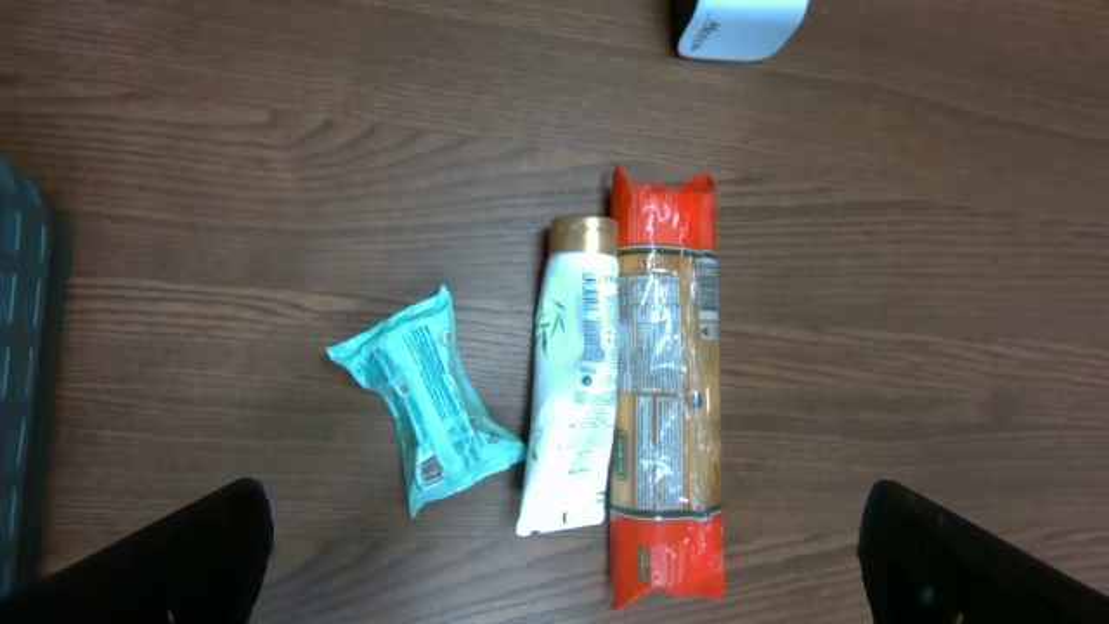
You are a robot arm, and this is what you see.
(1) Set the gripper width for the white tube seen at [579, 302]: how wide is it?
a) 0.016 m
b) 0.054 m
c) 0.009 m
d) 0.030 m
Solution: b) 0.054 m
(2) Compute the depth of the gold cap in camera coordinates.
a) 0.376 m
b) 0.203 m
c) 0.694 m
Solution: a) 0.376 m
(3) How long is it, the white tube seen at [579, 302]?
a) 0.210 m
b) 0.133 m
Solution: a) 0.210 m
